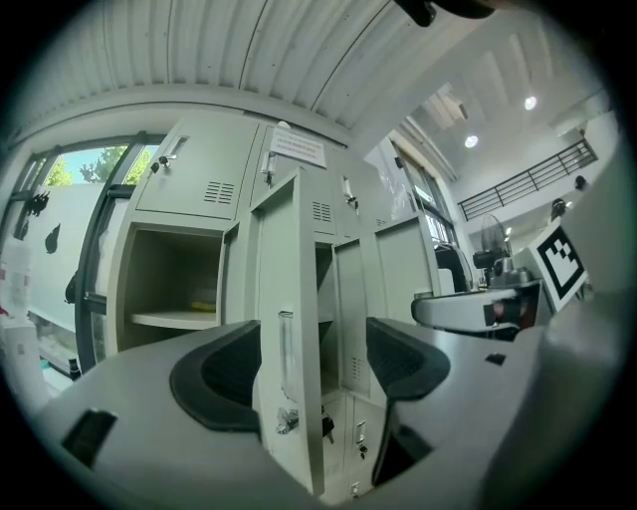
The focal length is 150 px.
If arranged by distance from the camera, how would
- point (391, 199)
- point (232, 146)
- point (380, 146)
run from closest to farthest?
point (232, 146) < point (391, 199) < point (380, 146)

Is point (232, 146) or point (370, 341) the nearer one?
point (370, 341)

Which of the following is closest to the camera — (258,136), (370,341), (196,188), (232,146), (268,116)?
(370,341)

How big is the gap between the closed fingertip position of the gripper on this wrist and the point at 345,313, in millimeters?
306

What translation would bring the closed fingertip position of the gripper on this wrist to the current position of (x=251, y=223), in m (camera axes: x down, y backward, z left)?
(-0.096, -0.106, 0.108)

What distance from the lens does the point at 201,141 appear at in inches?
12.84

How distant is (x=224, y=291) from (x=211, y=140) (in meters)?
0.45

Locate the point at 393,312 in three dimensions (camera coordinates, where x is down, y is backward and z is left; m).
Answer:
(0.127, -0.281, -0.159)

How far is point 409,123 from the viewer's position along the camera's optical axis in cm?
288.3

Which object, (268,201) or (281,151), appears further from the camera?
(281,151)

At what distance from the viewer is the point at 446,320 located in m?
0.10

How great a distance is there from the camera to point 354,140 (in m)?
1.36

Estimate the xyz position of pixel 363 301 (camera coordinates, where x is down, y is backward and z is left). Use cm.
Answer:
(11.9, -34.0, -11.1)

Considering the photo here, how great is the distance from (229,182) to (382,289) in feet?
1.50

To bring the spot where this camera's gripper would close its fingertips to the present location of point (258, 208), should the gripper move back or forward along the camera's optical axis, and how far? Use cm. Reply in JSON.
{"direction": "forward", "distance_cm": 10.8}

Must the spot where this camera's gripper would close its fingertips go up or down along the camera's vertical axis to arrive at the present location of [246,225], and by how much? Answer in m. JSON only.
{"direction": "up", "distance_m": 0.094}

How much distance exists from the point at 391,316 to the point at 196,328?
1.311 ft

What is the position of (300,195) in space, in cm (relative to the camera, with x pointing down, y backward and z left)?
(-5.7, -14.8, 1.8)

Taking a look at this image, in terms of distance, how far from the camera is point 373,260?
0.33m

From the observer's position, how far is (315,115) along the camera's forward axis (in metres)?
1.21

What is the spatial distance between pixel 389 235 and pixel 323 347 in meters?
0.41

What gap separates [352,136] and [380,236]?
1617 millimetres

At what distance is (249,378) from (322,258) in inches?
18.46

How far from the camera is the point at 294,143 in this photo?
486 mm

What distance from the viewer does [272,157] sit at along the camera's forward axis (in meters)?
0.42

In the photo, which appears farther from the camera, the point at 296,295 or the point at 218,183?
the point at 218,183

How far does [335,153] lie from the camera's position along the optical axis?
58.4 centimetres
